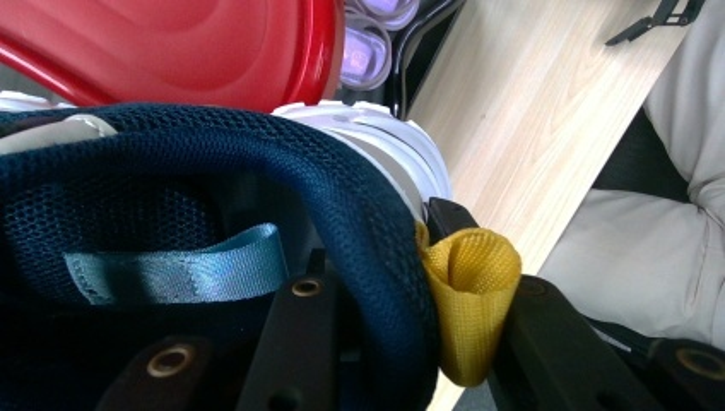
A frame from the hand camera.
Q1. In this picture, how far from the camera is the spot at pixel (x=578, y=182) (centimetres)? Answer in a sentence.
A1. I'd estimate 44.2 cm.

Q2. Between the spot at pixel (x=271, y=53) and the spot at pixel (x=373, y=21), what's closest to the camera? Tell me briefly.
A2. the spot at pixel (x=271, y=53)

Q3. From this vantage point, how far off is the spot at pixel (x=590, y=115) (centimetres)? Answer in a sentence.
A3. It's about 43.1 cm away.

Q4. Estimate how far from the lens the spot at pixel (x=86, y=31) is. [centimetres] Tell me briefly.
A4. Depth: 17.1 cm.

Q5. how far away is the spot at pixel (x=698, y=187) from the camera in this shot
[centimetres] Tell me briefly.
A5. Close to 53.2 cm.

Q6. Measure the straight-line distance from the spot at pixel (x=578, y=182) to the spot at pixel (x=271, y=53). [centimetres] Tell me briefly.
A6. roughly 40.1 cm

